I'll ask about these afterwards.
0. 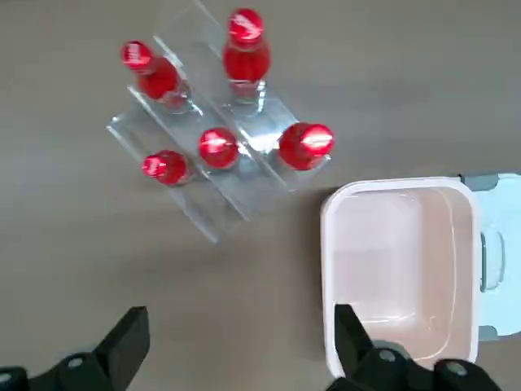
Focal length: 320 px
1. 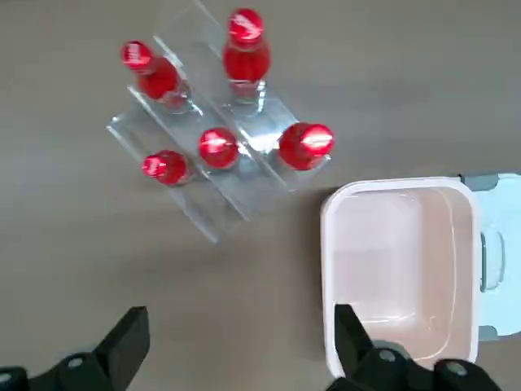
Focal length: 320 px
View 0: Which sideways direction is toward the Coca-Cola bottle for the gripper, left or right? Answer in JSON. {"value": "left"}
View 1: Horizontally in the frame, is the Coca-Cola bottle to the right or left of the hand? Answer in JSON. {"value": "left"}
